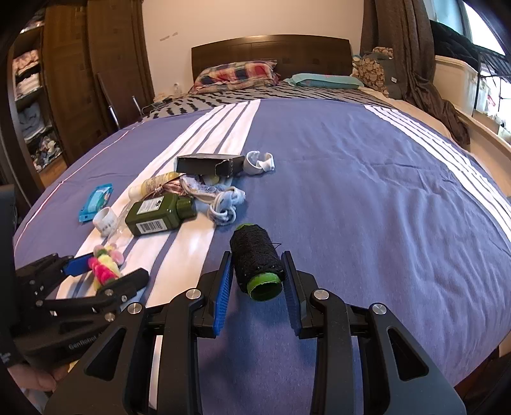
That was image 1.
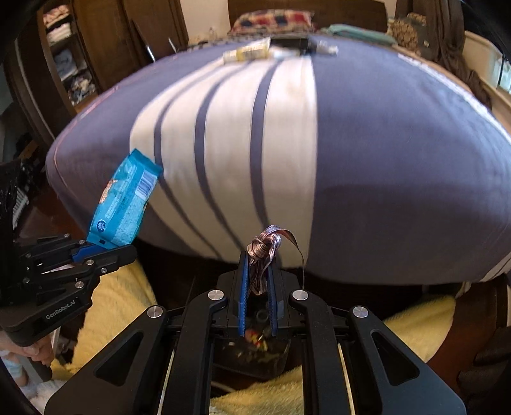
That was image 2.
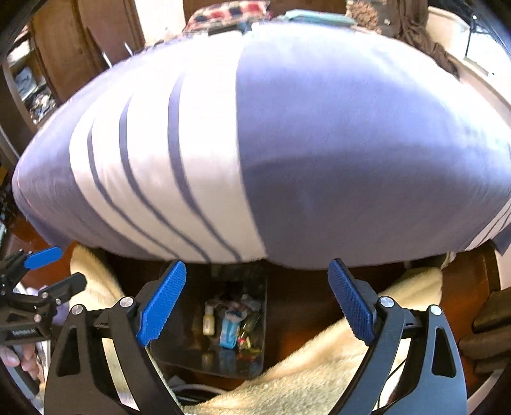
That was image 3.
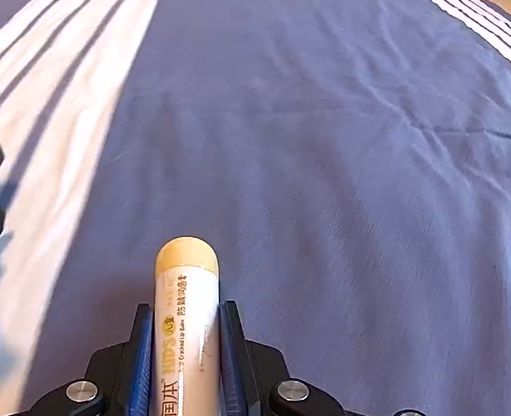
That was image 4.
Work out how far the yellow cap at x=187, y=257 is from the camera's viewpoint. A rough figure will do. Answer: 5 in
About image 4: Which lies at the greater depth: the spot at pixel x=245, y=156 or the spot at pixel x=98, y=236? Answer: the spot at pixel x=245, y=156
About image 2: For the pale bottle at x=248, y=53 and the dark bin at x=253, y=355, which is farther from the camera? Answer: the dark bin
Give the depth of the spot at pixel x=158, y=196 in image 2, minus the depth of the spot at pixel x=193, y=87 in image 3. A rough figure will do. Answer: 4 in
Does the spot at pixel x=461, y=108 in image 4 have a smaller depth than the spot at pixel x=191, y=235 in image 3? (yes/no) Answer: no
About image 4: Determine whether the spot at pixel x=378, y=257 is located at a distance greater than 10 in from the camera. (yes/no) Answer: no
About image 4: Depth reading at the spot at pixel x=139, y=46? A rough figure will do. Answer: 12 in
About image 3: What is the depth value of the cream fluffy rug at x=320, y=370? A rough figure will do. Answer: 8 in
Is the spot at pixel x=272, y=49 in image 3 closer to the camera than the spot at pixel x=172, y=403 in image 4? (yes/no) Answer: no
